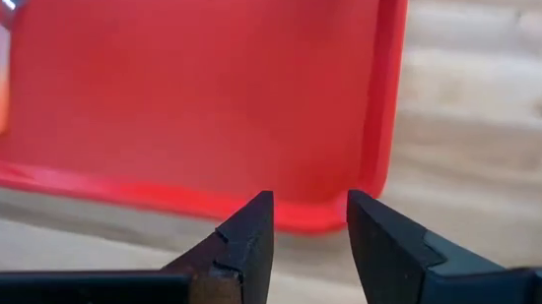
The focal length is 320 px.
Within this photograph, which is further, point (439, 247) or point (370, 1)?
point (370, 1)

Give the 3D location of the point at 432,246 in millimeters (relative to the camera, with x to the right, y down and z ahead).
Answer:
(34, 20, 66)

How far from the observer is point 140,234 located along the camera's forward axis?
0.318m

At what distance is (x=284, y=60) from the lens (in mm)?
302

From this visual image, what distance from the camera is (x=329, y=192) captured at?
0.291 metres

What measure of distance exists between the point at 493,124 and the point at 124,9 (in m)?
0.372

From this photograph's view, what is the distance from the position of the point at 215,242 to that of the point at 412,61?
0.279m

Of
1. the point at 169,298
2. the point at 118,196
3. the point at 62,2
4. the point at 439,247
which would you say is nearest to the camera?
the point at 169,298

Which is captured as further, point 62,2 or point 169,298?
point 62,2

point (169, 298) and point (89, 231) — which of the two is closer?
point (169, 298)

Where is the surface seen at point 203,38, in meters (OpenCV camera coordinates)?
(-0.066, -0.112, 0.315)

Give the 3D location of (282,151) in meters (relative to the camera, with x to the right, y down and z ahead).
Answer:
(0.011, -0.001, 0.299)

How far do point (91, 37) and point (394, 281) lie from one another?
0.369m

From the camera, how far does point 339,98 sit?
11.54 inches

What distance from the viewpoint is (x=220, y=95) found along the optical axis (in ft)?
1.018

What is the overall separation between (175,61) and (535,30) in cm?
33.3

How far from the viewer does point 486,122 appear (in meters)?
0.274

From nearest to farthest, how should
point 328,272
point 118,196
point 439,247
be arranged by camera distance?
point 439,247 < point 328,272 < point 118,196

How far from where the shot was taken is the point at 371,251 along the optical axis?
8.3cm

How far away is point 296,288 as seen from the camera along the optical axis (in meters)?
0.294

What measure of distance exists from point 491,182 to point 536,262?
0.076 meters

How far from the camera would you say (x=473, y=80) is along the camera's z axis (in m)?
0.277

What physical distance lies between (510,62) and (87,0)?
0.417 metres
